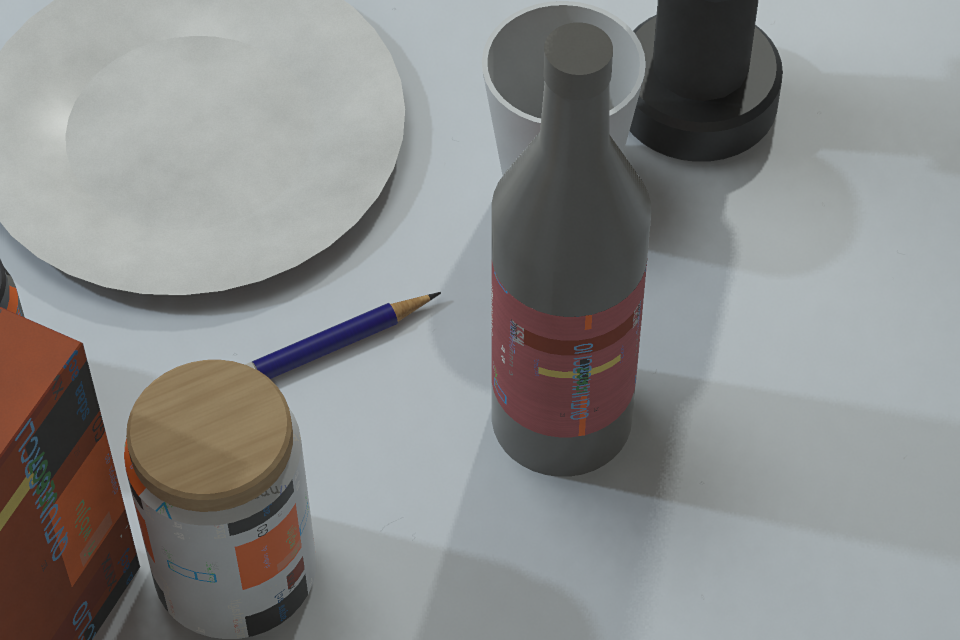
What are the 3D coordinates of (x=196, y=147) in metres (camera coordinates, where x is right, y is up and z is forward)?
(-0.165, 0.100, 1.379)

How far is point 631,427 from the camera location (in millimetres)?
1275

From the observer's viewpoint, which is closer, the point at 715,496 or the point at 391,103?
the point at 715,496

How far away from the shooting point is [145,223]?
1348mm

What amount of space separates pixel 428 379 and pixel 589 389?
13.2 cm

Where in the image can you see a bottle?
(568, 273)

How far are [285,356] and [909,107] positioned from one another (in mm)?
403

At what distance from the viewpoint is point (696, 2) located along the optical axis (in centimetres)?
129.1

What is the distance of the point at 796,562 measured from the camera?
1228mm

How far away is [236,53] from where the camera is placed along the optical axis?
4.657 feet

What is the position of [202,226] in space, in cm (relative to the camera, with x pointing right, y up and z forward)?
(-15.8, 5.3, 134.7)

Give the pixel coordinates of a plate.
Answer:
(192,137)

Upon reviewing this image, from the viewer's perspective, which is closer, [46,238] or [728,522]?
[728,522]

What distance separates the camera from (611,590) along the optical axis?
121.9 cm

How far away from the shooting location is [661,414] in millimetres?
1279

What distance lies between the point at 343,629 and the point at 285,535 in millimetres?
88

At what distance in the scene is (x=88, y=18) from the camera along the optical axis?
1.425m

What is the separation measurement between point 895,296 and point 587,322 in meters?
0.257

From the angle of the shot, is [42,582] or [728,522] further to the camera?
[728,522]
